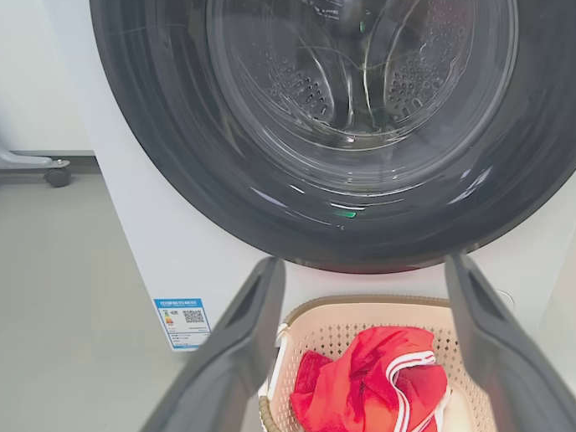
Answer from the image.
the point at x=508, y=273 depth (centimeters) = 50.5
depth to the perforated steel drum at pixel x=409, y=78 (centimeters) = 41.5
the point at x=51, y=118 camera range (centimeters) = 109.3
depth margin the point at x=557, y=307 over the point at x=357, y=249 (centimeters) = 20.1
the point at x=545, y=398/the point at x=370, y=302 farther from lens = point at x=370, y=302
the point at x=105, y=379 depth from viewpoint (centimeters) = 63.5
